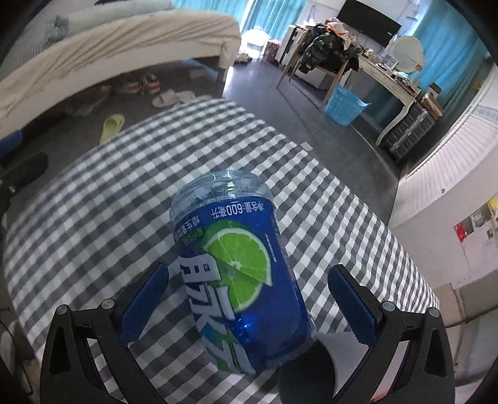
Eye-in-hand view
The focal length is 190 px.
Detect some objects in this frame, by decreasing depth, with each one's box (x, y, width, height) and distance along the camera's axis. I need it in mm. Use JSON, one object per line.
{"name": "blue trash basket", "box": [325, 84, 45, 42], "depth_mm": 1396}
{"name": "wooden chair", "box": [276, 30, 73, 81], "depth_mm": 1369}
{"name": "yellow slipper", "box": [99, 114, 26, 31], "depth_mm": 785}
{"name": "blue plastic bottle", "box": [170, 170, 146, 204], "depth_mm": 82}

